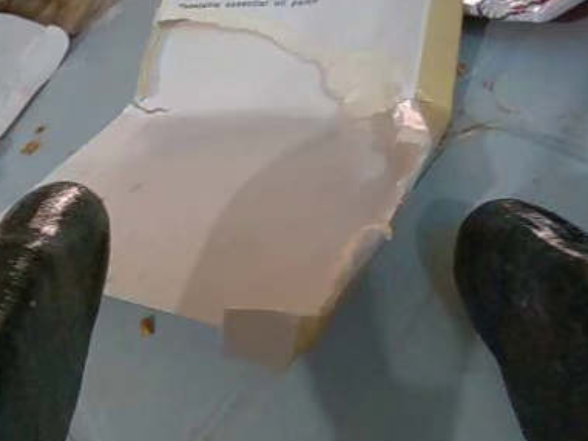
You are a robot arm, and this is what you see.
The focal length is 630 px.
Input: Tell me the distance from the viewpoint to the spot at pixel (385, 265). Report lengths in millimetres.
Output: 119 millimetres
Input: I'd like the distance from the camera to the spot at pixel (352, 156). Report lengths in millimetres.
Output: 131 millimetres
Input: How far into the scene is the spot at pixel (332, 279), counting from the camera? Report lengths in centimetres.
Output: 10.9 centimetres
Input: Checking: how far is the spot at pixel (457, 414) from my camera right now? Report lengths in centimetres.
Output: 9.7 centimetres
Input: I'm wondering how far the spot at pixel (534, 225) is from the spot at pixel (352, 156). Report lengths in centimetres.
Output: 4.6 centimetres
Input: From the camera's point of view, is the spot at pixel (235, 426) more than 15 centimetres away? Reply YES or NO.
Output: NO
